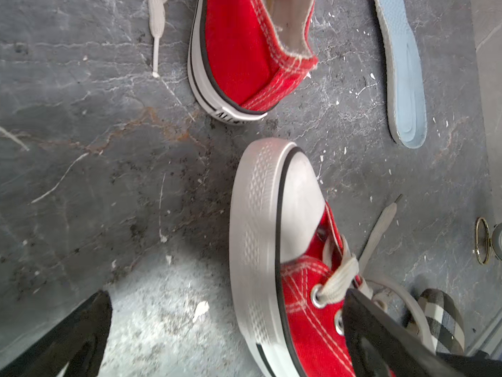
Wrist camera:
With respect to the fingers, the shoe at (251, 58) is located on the right.
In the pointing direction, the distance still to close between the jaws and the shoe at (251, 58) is 63 millimeters.
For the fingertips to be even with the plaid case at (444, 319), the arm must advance 98 millimeters.
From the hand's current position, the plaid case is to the right.
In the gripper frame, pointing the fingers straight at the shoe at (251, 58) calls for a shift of 12 millimeters to the right and 83 millimeters up.
